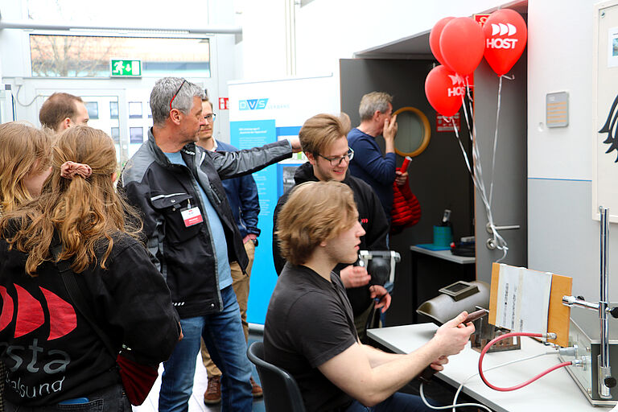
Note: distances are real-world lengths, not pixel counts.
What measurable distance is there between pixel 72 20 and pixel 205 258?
22.0 feet

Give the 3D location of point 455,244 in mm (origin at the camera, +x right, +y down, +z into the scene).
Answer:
(965, 251, 3963)

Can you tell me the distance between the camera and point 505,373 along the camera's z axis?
69.9 inches

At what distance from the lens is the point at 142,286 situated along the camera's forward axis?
1.42 metres

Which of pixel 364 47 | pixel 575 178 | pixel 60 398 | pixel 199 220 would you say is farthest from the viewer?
pixel 364 47

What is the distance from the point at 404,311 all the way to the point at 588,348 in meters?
3.06

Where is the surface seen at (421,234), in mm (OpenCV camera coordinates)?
(845, 215, 4543)

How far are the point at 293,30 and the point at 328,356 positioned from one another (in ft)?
14.3

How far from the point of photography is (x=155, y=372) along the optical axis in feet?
5.14

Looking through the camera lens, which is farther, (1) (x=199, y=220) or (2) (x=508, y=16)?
(2) (x=508, y=16)

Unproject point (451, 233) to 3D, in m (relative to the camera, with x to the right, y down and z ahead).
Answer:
(1.00, 0.20, 4.25)

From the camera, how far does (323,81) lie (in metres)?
4.26

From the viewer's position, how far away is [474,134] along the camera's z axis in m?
2.94

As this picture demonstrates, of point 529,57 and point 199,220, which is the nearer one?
point 199,220

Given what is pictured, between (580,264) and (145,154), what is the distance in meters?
1.86

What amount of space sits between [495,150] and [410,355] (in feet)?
5.58

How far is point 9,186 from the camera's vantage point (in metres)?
1.71

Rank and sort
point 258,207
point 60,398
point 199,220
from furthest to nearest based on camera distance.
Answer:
point 258,207 → point 199,220 → point 60,398

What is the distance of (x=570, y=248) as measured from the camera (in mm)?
2648

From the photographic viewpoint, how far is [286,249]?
65.3 inches

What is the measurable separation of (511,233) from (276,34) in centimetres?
327

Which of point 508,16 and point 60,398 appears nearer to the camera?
point 60,398

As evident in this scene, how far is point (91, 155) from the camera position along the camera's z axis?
146cm
